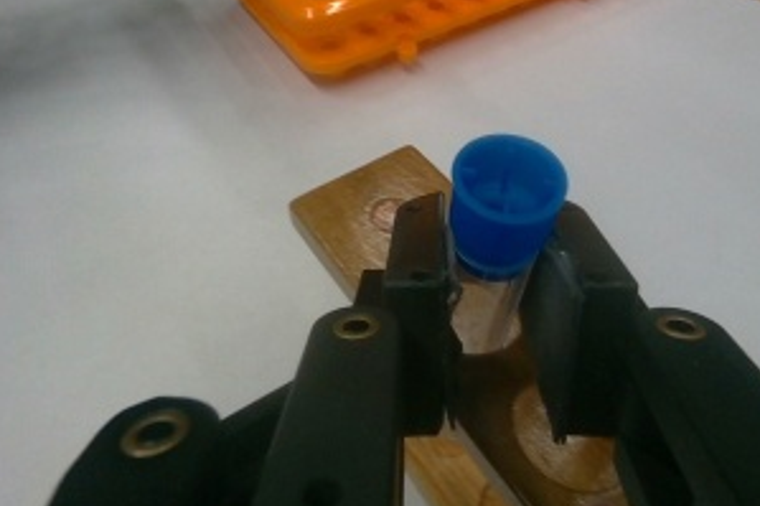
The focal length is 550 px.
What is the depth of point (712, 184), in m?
0.25
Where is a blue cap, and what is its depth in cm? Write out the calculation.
Pixel: (509, 174)
Opposite edges: (508, 136), (508, 275)
Apparent size = 275 - 136 = 139 px
True size: about 2.1 cm
Distance from the camera = focal length * true size / apparent size = 550 * 2.1 / 139 = 8.3 cm
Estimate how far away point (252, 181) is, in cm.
24.8
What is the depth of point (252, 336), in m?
0.20
